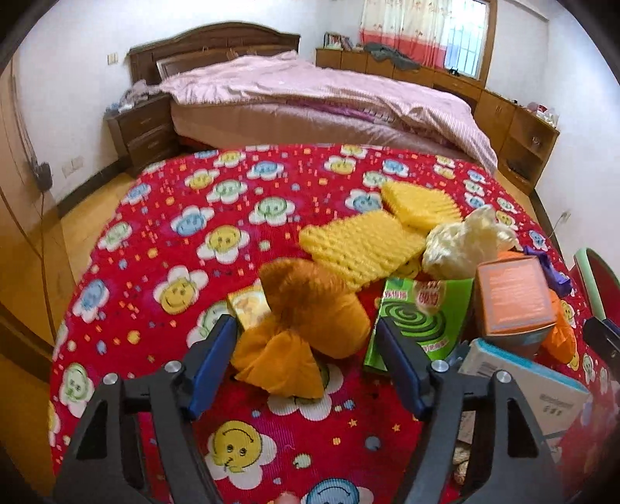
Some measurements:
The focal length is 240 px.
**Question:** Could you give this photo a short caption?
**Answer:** A robot gripper reaches over a cheerful red cloth scattered with small boxes and crumpled items in a bedroom.

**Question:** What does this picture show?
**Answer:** It shows a gripper above a bright red flowered cloth with assorted small items on it, with a bed and wooden cabinets in the background.

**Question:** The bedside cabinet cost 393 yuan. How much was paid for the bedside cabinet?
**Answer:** The bedside cabinet cost 393 yuan.

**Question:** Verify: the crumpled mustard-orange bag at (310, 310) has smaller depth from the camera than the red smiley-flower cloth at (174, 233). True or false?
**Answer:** true

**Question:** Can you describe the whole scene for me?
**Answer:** A dark two-fingered gripper hovers over a surface covered in a red cloth with smiling flowers. On the cloth are a crumpled mustard-orange item, yellow textured pieces, a crumpled white item and several small boxes. Behind it is a bedroom with a pink-covered bed, wooden furniture and a curtained window.

